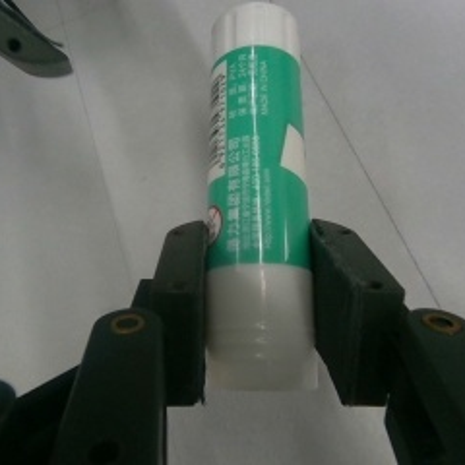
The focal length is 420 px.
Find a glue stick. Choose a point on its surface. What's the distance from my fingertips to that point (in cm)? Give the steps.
Where the fingertips would meet: pixel (253, 256), depth ≈ 11.2 cm
Glue stick: pixel (262, 359), depth ≈ 7.3 cm
Forward = object depth - fingertip depth = 7.3 - 11.2 = -3.9 cm
Right of the fingertips ≈ -0.2 cm
Down from the fingertips ≈ 1.5 cm
Straight-line distance = √(forward² + right² + down²) = √((-3.9)² + (-0.2)² + 1.5²) = 4.2 cm
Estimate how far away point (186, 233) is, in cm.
8.9
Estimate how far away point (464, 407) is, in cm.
4.9
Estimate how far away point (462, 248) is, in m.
0.134
